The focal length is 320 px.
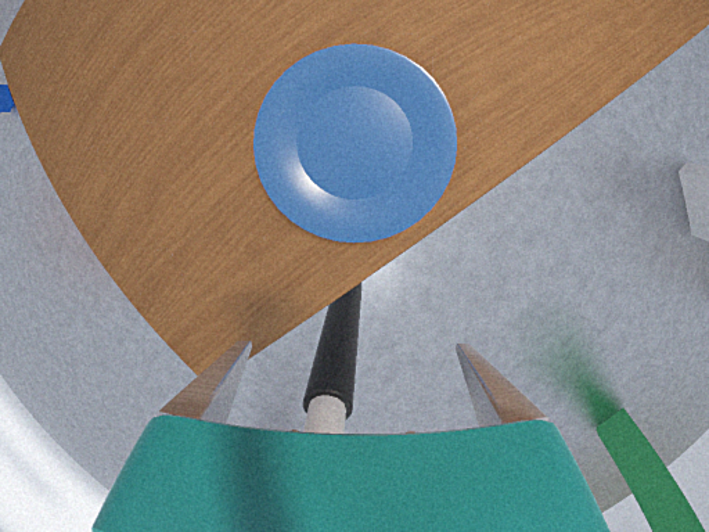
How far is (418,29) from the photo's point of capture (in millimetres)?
329

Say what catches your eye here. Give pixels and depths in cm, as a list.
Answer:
- plate [355,143]: 38.4 cm

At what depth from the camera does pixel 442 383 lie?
1345 millimetres

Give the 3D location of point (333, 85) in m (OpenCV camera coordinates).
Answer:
(-0.027, -0.230, 0.357)

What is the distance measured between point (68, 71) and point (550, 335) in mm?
1837

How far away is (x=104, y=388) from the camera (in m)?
1.567

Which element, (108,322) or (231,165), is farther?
(108,322)

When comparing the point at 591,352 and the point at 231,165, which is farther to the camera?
the point at 591,352

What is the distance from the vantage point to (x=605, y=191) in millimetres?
1003

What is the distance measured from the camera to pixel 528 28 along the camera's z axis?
311mm

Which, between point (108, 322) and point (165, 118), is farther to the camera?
point (108, 322)

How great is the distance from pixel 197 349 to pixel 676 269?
6.964 ft

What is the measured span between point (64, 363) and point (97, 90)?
2.295 m

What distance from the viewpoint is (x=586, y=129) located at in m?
0.928

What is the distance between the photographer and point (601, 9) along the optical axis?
0.274 meters

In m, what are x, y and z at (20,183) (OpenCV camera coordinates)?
(-2.037, -0.502, 1.100)

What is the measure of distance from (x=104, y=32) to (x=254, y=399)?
5.124ft

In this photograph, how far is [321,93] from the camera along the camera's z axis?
1.190 feet
